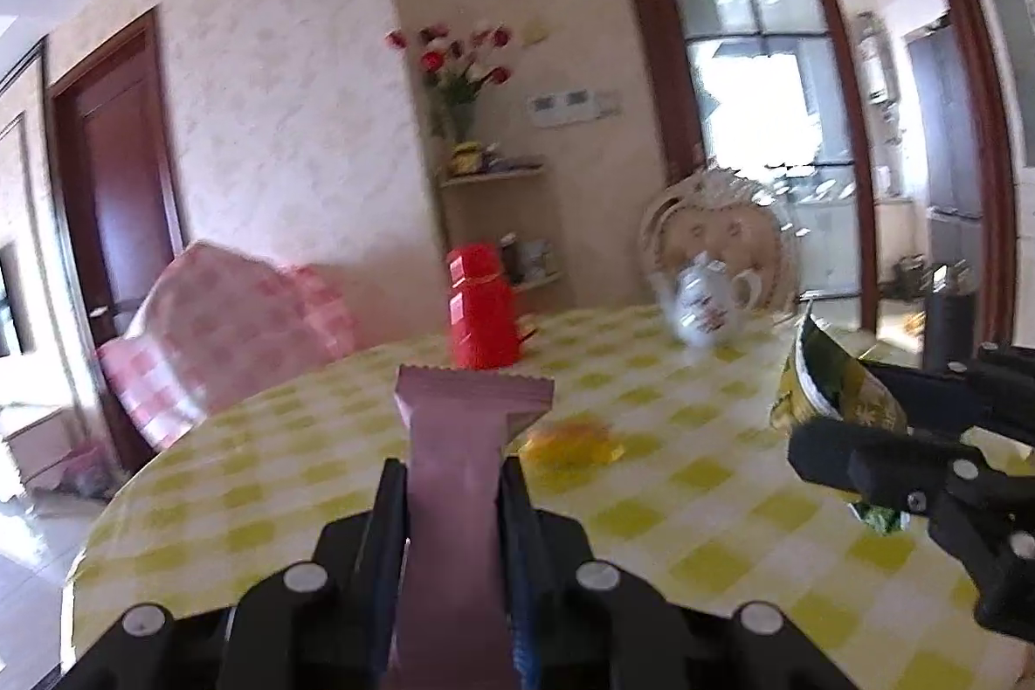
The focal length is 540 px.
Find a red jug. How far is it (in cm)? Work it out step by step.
Location: (479, 320)
Endpoints: (448, 310), (515, 303)
Span in pixels = √((515 − 448)² + (310 − 303)²) = 67 px
Actual span ≈ 12.7 cm
Distance = focal length × actual span / span in pixels = 540 × 12.7 / 67 = 102.4 cm
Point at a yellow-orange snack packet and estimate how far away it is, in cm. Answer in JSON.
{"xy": [576, 446], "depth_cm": 59.5}
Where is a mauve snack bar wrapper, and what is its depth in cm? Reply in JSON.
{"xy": [458, 520], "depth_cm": 9.9}
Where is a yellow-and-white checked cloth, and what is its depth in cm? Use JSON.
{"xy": [720, 555], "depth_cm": 39.1}
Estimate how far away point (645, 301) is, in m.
1.80
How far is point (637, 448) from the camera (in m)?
0.61
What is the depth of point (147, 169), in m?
1.99
